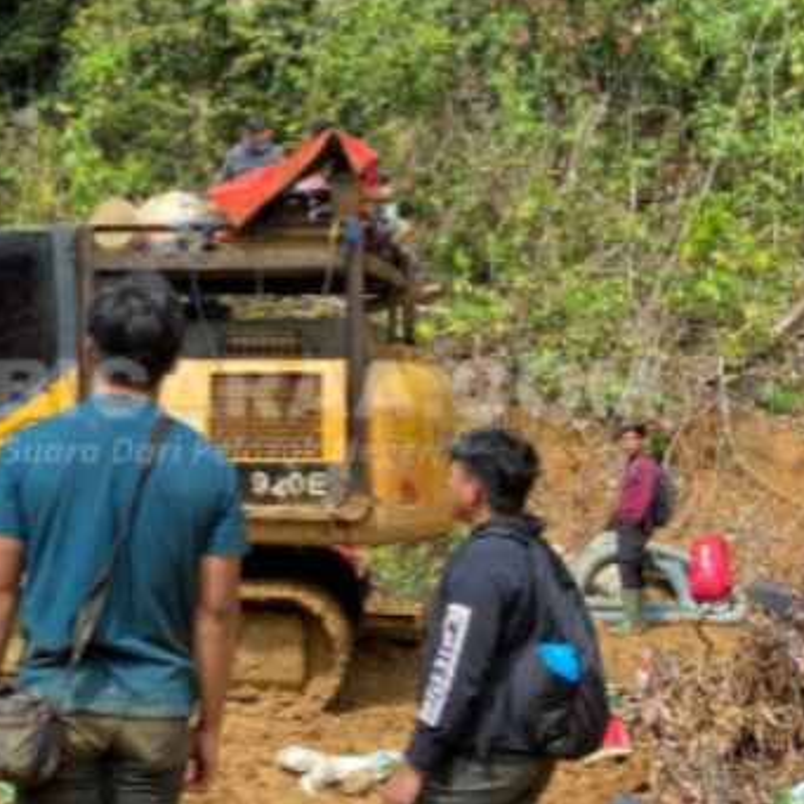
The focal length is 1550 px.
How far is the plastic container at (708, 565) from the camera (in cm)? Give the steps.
Endpoints: (710, 536), (710, 603)
True size ≈ 40.2 cm
Apparent size = 603 - 536 = 67 px
Distance = focal length * true size / apparent size = 1550 * 40.2 / 67 = 930.0 cm
